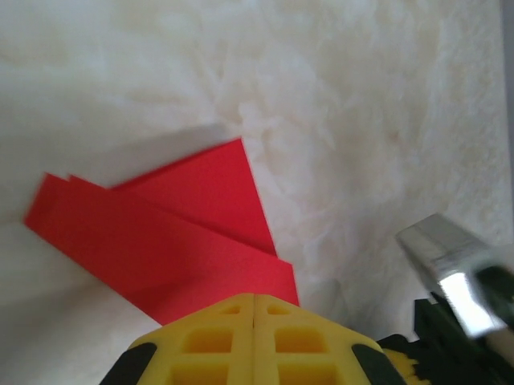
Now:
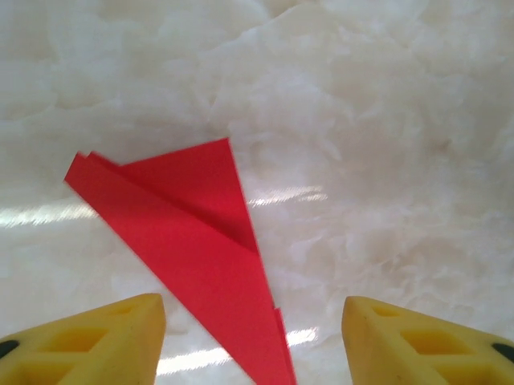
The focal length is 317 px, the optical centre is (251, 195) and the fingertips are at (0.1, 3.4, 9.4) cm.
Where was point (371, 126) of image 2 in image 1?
[352, 114]
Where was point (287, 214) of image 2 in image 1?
[299, 211]
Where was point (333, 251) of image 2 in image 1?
[336, 245]
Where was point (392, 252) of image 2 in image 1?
[373, 238]
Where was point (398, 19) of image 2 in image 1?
[362, 12]
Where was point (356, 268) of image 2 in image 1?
[352, 258]
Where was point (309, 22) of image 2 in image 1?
out of view
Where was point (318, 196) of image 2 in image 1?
[322, 187]
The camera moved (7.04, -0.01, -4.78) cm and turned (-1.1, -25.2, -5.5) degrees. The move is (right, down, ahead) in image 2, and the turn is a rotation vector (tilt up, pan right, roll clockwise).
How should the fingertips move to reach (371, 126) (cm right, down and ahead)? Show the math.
Match in image 1: (352, 114)
Lens distortion: small
Without the rotation = (352, 114) rotated by (1.1, 25.2, 5.5) degrees = (558, 103)
Shift in x = 558 − 371 = 187 px
Pixels from centre = 558 − 251 = 307 px
Depth = (focal length × move right − pixels from centre × move ahead) / shift = (317 × 7.04 − 307 × (-4.78)) / 187 = (2231.68 − (-1467.46)) / 187 = 3699.14 / 187 = 19.8 cm
Right of the camera = (x − centre x) × depth / focal length = (371 − 251) × 19.8 / 317 = 7.5 cm
Down from the camera = (y − centre y) × depth / focal length = (126 − 195) × 19.8 / 317 = -4.3 cm
Offset = (right, down, depth) − fingertips = (7.5, -4.3, 19.8) − (0.1, 3.4, 9.4) = (7.4, -7.7, 10.4) cm
Is that point where the fingertips would close? no
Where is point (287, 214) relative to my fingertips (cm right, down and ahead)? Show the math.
Match in image 1: (299, 211)
Lens distortion: small
Without the rotation = (299, 211) rotated by (1.1, 25.2, 5.5) degrees = (461, 220)
Shift in x = 461 − 287 = 174 px
Pixels from centre = 461 − 251 = 210 px
Depth = (focal length × move right − pixels from centre × move ahead) / shift = (317 × 7.04 − 210 × (-4.78)) / 174 = (2231.68 − (-1003.8)) / 174 = 3235.48 / 174 = 18.6 cm
Right of the camera = (x − centre x) × depth / focal length = (287 − 251) × 18.6 / 317 = 2.1 cm
Down from the camera = (y − centre y) × depth / focal length = (214 − 195) × 18.6 / 317 = 1.1 cm
Offset = (right, down, depth) − fingertips = (2.1, 1.1, 18.6) − (0.1, 3.4, 9.4) = (2.0, -2.3, 9.2) cm
Is that point where the fingertips would close? no
